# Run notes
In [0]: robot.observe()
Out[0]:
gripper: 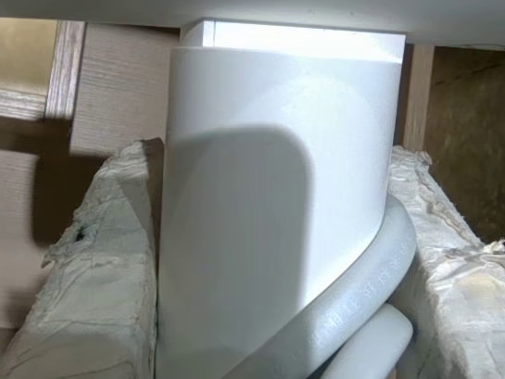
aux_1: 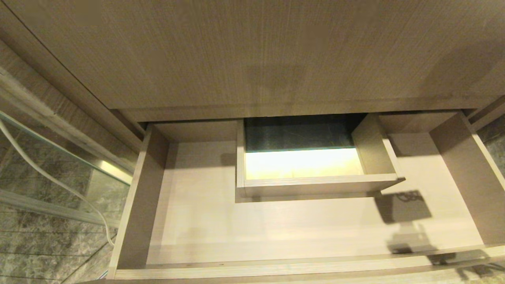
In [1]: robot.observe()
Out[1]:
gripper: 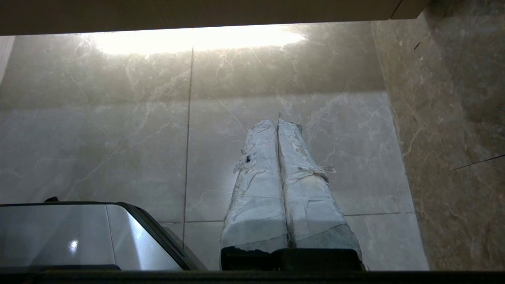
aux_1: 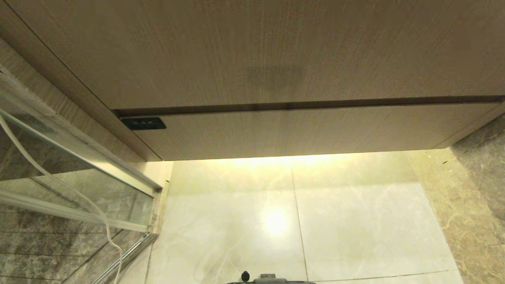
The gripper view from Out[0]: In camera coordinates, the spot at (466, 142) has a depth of 59.4 cm.
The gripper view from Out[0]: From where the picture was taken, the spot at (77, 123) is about 50.7 cm away.
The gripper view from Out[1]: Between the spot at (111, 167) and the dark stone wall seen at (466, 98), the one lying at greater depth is the spot at (111, 167).
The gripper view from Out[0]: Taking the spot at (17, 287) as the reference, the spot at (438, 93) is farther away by 15.6 cm.
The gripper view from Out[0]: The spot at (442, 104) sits 63.9 cm from the camera.
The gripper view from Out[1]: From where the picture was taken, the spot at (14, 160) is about 67.8 cm away.
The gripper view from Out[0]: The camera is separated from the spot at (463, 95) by 60.9 cm.
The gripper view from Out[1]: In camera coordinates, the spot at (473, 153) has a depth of 45.7 cm.
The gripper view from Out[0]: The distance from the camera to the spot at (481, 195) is 56.4 cm.
